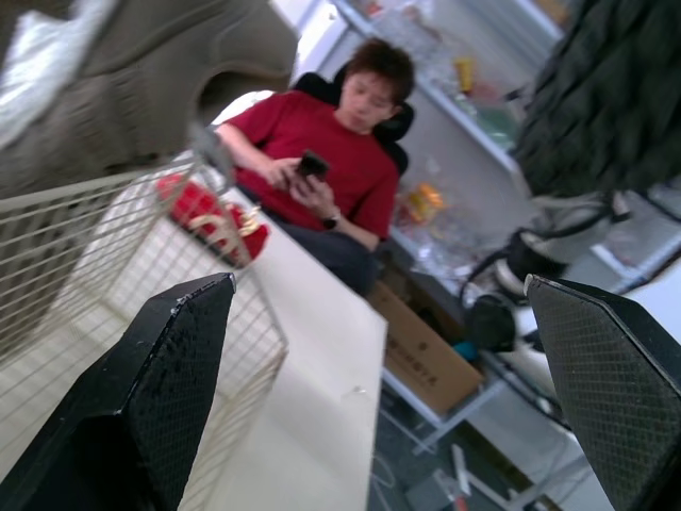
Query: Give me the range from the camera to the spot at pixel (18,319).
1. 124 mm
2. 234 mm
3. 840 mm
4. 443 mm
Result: 2.
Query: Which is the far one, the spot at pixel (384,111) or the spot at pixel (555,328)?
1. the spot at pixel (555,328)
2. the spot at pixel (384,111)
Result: 2.
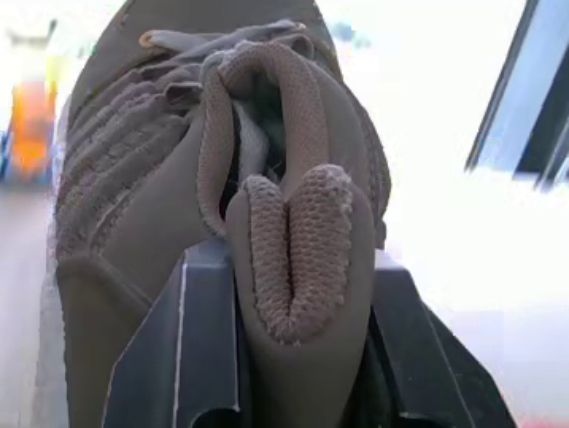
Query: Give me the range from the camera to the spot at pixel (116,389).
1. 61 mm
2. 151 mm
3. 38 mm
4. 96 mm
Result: 1.
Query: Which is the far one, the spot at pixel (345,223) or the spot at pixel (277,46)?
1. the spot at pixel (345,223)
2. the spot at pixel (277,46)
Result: 2.
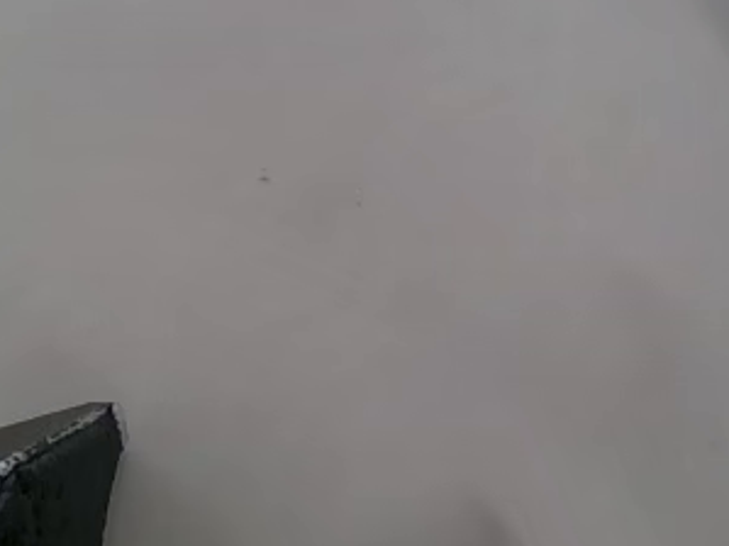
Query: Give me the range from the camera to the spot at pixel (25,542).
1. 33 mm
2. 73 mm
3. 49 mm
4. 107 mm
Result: 2.
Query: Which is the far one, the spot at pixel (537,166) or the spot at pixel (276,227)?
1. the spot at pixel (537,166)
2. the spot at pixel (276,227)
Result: 1.
